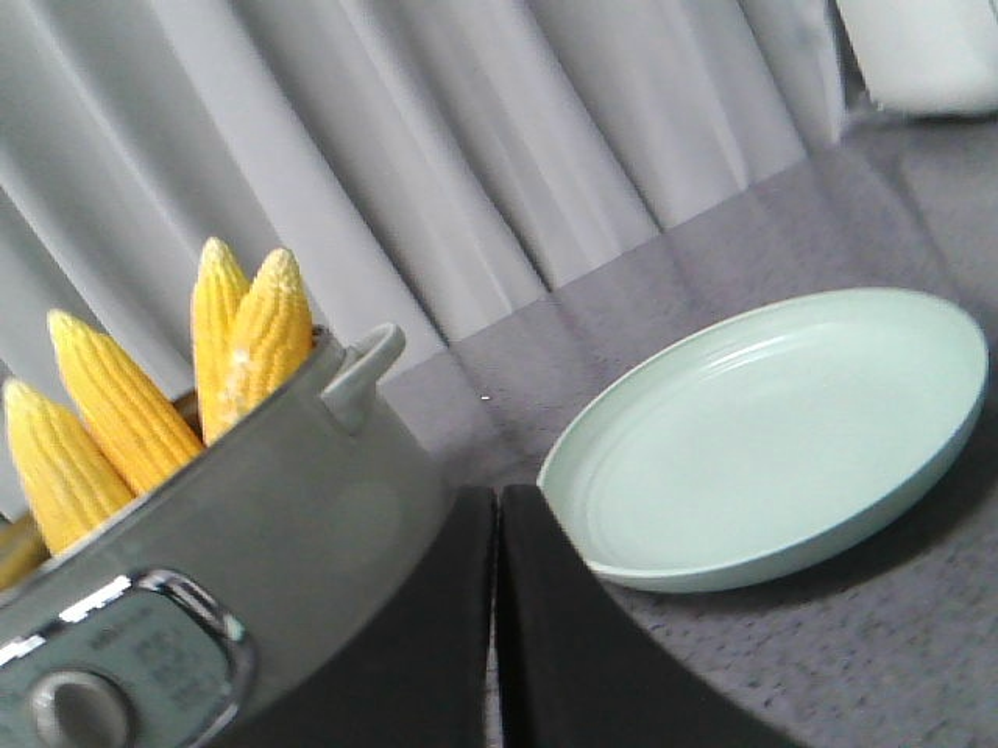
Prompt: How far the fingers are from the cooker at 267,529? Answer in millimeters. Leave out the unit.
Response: 223

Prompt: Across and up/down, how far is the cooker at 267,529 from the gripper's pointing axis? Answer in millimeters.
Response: 93 to the left, 111 down

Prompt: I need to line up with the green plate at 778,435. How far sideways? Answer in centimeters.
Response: 12.5 to the right

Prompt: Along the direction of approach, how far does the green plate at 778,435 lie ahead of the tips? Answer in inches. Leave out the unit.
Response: 7.9

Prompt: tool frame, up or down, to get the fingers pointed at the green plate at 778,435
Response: down

